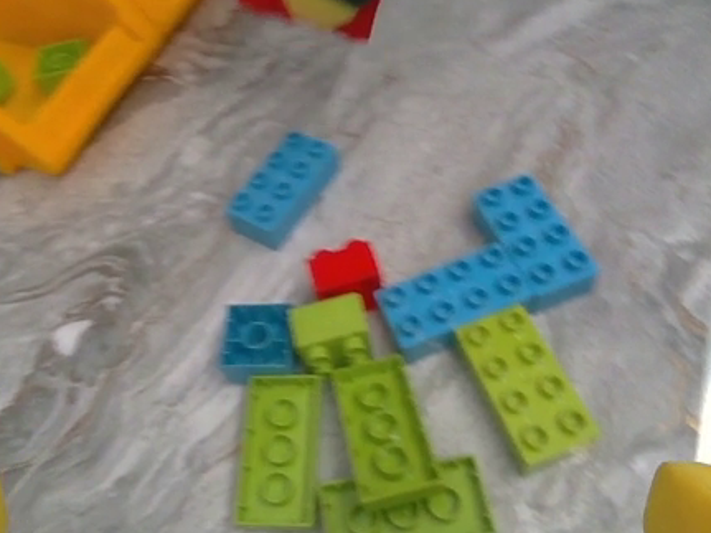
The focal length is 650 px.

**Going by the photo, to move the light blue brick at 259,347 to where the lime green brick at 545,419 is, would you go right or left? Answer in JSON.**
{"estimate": "right"}

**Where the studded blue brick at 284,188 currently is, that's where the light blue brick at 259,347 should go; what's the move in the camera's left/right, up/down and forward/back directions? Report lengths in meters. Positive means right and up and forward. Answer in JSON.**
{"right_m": 0.009, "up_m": 0.076, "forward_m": 0.052}

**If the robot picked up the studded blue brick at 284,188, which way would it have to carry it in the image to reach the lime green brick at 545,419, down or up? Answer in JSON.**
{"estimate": "down"}

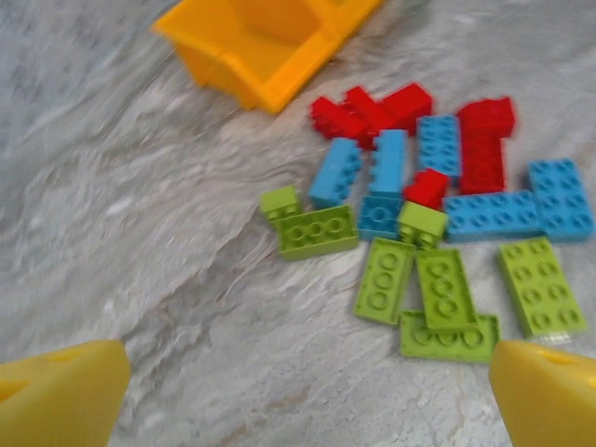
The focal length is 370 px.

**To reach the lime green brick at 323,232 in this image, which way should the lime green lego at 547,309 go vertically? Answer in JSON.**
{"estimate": "up"}

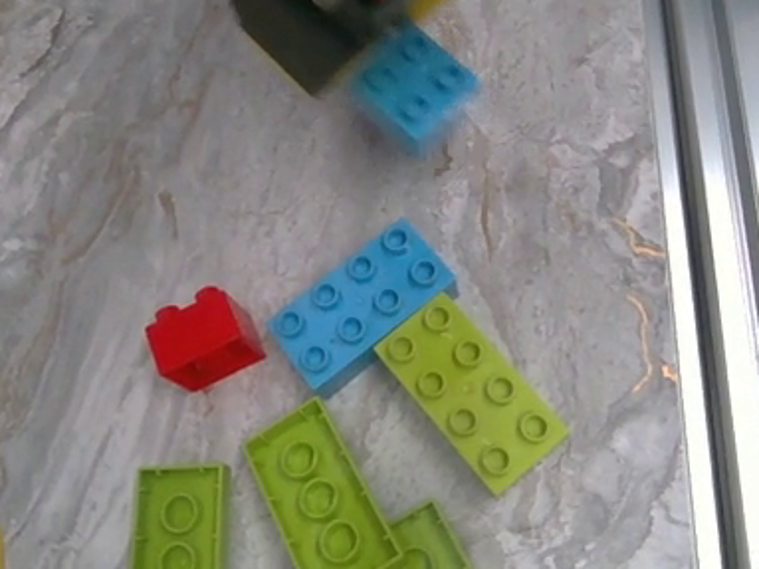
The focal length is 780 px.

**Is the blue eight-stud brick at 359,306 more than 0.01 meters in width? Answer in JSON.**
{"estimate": true}

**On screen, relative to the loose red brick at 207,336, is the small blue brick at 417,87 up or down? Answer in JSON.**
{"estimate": "up"}

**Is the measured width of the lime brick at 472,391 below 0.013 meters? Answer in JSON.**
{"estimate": false}

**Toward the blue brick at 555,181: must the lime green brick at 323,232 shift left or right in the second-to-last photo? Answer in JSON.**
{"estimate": "right"}

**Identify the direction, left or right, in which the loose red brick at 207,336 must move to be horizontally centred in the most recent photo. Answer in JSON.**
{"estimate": "right"}

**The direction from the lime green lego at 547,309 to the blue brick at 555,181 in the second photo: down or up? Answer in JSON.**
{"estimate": "up"}

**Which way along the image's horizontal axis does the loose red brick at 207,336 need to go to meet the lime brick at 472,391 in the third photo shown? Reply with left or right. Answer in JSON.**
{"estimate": "right"}

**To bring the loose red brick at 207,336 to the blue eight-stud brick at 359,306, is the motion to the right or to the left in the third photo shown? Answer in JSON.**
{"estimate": "right"}

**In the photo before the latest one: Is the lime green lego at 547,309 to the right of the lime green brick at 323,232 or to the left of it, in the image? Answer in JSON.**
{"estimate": "right"}

